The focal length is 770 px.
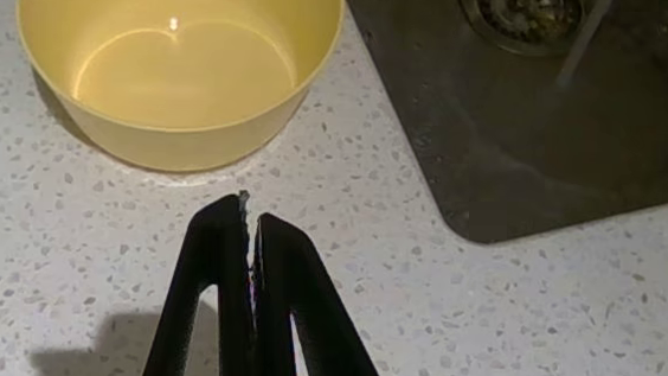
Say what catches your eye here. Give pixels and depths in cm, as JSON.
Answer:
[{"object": "yellow bowl", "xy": [181, 25], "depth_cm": 32.2}]

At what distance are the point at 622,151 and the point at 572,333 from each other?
1.186ft

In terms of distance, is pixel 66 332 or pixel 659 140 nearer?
pixel 66 332

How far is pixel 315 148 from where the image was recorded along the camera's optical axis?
302mm

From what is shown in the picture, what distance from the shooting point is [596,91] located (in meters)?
0.637

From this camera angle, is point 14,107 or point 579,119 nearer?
point 14,107

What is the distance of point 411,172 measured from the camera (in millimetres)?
303

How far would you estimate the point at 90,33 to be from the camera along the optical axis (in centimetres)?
31.0

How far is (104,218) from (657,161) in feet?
1.512

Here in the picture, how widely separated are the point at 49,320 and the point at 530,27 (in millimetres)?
507

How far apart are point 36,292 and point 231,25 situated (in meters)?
0.137

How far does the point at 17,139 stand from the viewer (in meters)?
0.284

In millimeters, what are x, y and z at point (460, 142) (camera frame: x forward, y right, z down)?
(594, 87, -32)

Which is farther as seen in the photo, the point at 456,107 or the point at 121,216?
the point at 456,107

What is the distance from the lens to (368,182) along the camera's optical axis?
296 mm

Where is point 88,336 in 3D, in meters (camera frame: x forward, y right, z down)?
(0.249, -0.083, 0.050)

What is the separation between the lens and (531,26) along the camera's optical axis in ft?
2.165

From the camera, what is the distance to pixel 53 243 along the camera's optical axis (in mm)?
264
